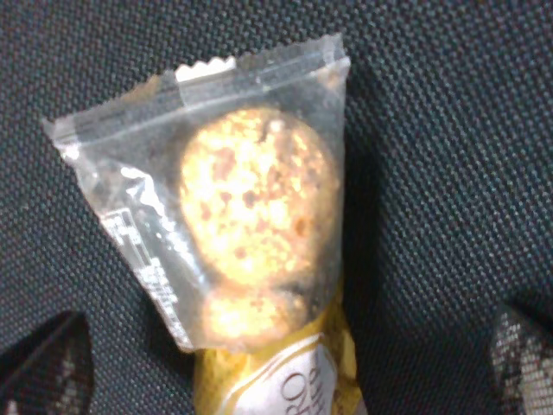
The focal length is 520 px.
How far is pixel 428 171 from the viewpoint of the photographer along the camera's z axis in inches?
4.96

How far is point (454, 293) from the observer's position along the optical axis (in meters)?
0.136

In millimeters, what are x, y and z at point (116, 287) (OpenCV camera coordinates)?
(-44, 22, 144)

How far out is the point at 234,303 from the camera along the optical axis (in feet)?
0.340

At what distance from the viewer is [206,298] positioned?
10.5cm

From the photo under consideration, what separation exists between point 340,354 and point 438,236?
3.8 cm

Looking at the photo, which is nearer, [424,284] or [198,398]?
[198,398]

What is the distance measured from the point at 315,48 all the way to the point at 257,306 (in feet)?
0.178

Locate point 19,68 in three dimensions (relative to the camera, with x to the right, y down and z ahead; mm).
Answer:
(-61, -33, 125)

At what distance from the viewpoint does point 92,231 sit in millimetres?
138

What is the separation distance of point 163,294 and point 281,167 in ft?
0.115

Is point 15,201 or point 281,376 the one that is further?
point 15,201

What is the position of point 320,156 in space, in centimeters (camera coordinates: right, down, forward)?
(0.8, -1.0, 10.5)

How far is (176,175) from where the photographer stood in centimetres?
10.0

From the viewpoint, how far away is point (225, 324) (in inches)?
4.10

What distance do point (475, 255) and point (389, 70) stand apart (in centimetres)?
5.1

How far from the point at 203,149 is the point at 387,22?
0.165ft

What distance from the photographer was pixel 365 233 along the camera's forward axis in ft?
0.436

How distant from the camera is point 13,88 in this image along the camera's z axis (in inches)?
5.00

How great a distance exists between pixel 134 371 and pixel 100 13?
97 millimetres
